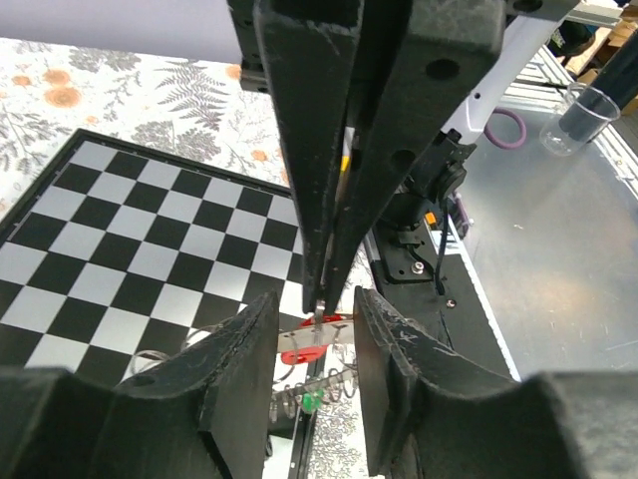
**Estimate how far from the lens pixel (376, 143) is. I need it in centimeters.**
About 11.6 cm.

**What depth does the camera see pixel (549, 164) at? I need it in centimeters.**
About 69.6 cm.

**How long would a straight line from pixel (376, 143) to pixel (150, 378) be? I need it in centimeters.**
About 7.9 cm.

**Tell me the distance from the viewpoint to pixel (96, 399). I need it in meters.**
About 0.038 m.

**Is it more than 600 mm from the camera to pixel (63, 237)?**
No.

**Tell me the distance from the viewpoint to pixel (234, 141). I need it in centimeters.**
About 55.3 cm.

